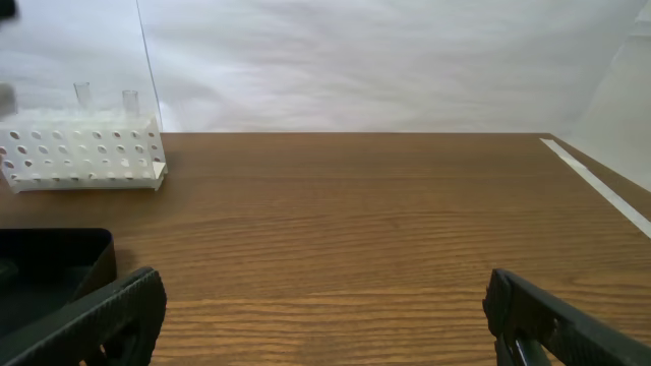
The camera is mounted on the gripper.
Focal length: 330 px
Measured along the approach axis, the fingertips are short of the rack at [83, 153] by 27.8 cm.
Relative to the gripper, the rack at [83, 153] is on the left.
